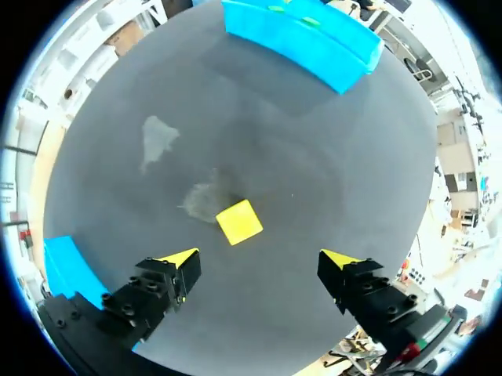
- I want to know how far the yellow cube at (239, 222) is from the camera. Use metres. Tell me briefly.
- From the lens, the yellow cube at (239, 222) is about 0.141 metres away.
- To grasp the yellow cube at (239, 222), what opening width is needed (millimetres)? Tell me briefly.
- A gripper closing on the yellow cube at (239, 222) needs an opening of about 33 millimetres.
